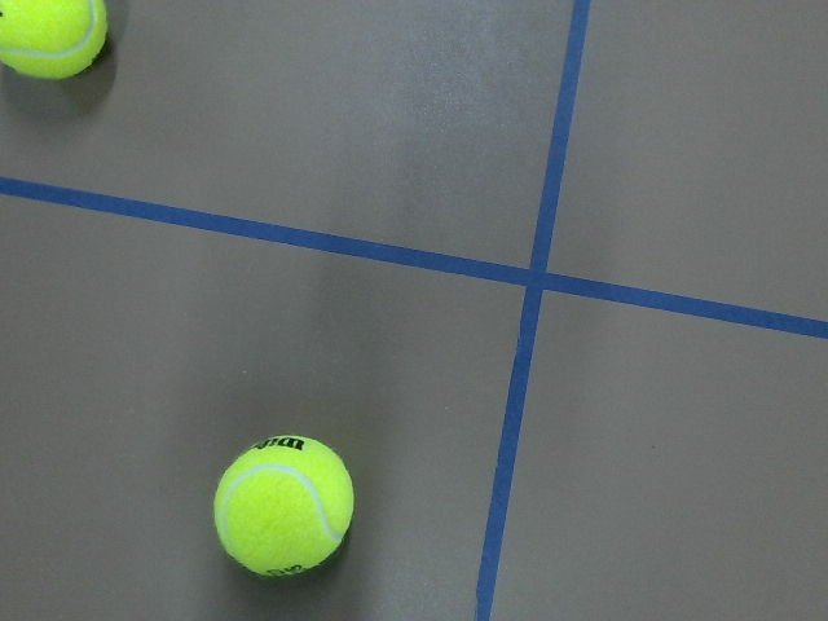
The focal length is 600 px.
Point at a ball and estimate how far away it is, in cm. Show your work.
Position in the image: (282, 505)
Edges: (283, 436), (283, 575)
Apparent size = 575 - 436 = 139 px
Real size ≈ 6.5 cm
Depth = focal length × real size / apparent size = 600 × 6.5 / 139 = 28.1 cm
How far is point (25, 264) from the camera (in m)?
0.35
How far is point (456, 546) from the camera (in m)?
0.34
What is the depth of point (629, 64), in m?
0.36
